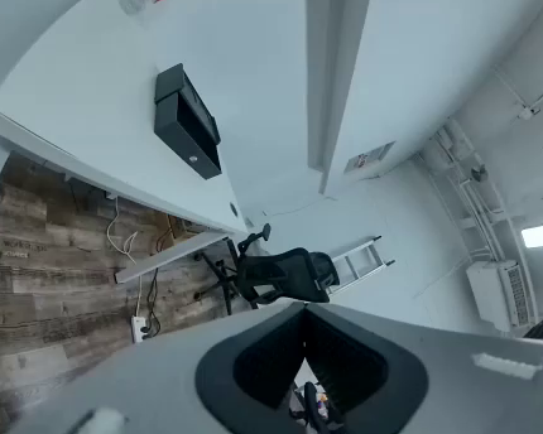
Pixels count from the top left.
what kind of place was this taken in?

it looks like an indoor office or workspace with white walls and a wood-look floor.

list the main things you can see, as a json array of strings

["white desk", "black box", "black office chair", "ladder", "cables", "power strip", "wood-look floor", "white wall"]

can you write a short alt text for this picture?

a tilted wide-angle view of a white-walled room with a desk, a black office chair and a wooden floor.

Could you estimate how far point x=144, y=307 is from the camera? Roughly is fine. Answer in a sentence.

Along the camera's viewing axis, point x=144, y=307 is 94 centimeters out.

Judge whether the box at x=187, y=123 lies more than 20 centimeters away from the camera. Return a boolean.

True

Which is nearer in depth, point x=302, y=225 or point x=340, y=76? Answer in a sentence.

For point x=302, y=225 versus point x=340, y=76, closer to the camera is point x=340, y=76.

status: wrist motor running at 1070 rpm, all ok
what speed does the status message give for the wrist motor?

the wrist motor is running at 1070 rpm.

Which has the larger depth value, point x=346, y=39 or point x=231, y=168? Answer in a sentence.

Between point x=346, y=39 and point x=231, y=168, the more distant from the lens is point x=231, y=168.

